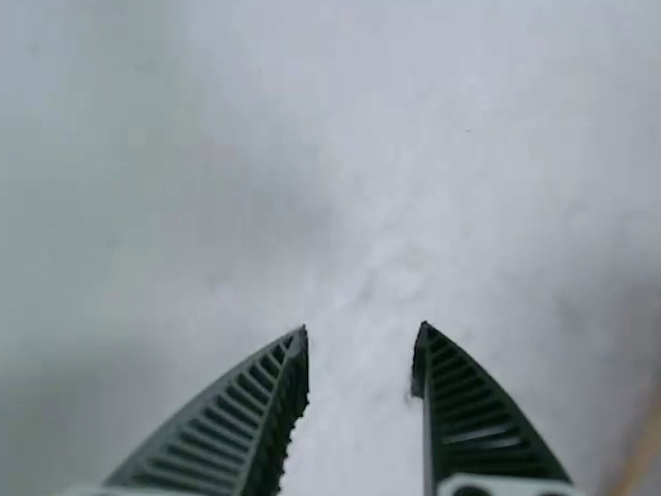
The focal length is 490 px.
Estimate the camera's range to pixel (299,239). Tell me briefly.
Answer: Seen from the camera, pixel (299,239) lies at a depth of 183 mm.
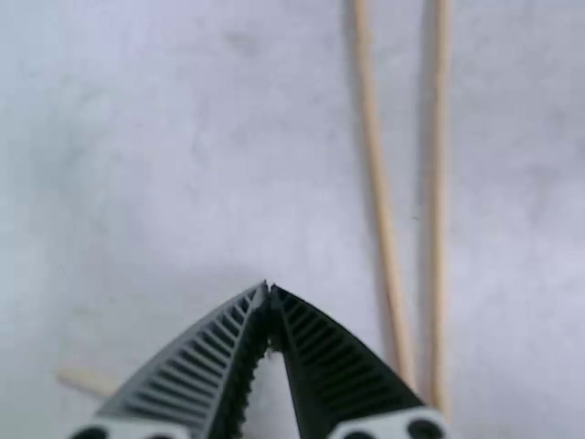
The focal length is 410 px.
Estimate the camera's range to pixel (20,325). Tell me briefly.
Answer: Seen from the camera, pixel (20,325) lies at a depth of 148 mm.
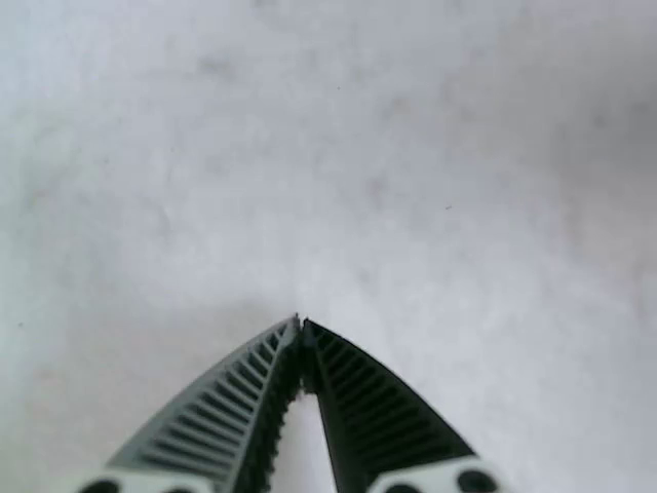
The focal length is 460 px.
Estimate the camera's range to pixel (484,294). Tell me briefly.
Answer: Seen from the camera, pixel (484,294) lies at a depth of 134 mm.
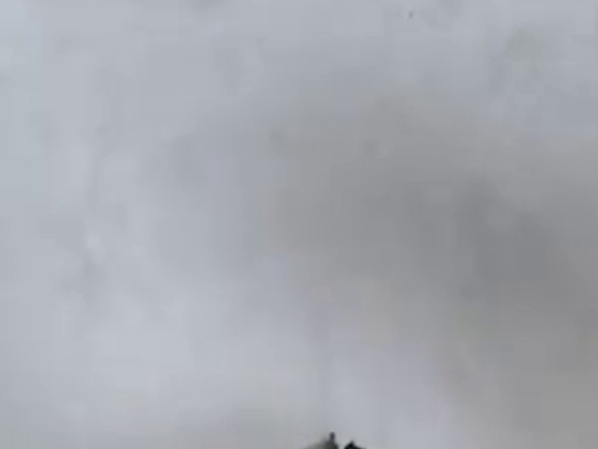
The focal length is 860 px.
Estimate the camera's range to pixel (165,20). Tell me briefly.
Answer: Seen from the camera, pixel (165,20) lies at a depth of 165 mm.
